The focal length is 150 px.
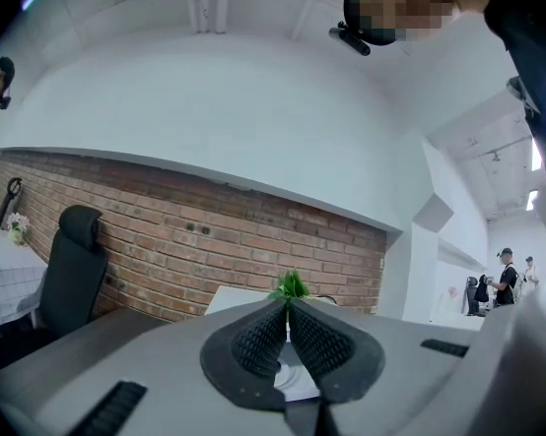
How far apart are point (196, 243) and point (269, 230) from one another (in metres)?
0.32

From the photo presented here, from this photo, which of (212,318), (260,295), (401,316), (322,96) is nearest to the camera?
(212,318)

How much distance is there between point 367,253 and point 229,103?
3.553 ft

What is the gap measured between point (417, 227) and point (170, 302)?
1.35 m

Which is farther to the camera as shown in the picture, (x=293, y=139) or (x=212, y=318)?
(x=293, y=139)

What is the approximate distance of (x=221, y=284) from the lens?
578mm

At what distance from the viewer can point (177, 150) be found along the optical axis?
0.52m

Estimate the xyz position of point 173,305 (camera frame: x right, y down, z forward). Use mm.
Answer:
(-429, 363, 515)

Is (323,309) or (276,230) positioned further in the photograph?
(276,230)

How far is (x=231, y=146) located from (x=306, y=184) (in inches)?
13.47

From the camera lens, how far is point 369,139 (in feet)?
2.52

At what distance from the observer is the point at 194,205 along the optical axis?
62.2 centimetres

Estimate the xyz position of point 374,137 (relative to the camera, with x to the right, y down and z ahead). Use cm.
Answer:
(64.9, -54.7, 78.8)

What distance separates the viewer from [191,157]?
20.69 inches

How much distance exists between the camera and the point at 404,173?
755 mm

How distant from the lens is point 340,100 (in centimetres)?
79.4

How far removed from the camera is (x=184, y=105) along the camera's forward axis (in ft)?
1.85

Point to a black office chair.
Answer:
(72, 263)
